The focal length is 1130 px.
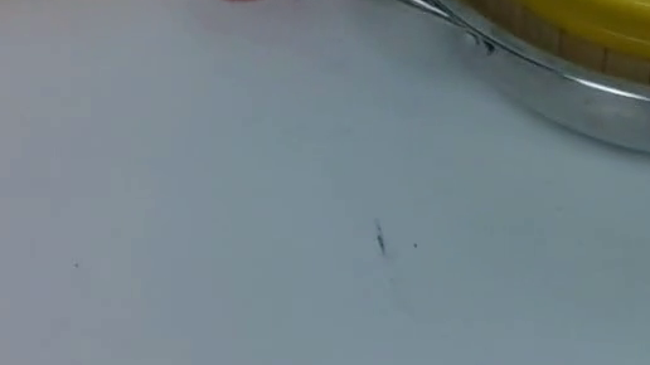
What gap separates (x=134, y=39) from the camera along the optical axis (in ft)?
1.645

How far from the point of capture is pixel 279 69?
0.482 meters

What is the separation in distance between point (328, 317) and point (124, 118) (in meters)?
0.128

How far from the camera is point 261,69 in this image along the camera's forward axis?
48.3 centimetres

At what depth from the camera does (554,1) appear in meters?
0.391

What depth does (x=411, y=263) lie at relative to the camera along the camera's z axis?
417 mm

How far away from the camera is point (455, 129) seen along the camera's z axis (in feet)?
1.490

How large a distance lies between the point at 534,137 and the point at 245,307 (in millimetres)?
132

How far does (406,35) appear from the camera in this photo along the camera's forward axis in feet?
1.598

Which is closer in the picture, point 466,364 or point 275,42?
point 466,364

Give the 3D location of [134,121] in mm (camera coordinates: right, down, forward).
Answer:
(-75, -24, 473)

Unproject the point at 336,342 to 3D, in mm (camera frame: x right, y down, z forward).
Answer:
(4, 56, 401)

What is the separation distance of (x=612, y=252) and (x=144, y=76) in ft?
0.679

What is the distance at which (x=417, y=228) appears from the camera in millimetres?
426

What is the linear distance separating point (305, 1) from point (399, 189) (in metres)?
0.111

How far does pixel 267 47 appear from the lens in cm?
49.1

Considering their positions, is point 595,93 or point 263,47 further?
point 263,47

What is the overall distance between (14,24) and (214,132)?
0.110 metres

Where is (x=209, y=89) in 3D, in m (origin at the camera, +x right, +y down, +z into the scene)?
(-0.046, -0.038, 0.479)

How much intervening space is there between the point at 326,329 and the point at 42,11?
0.675ft
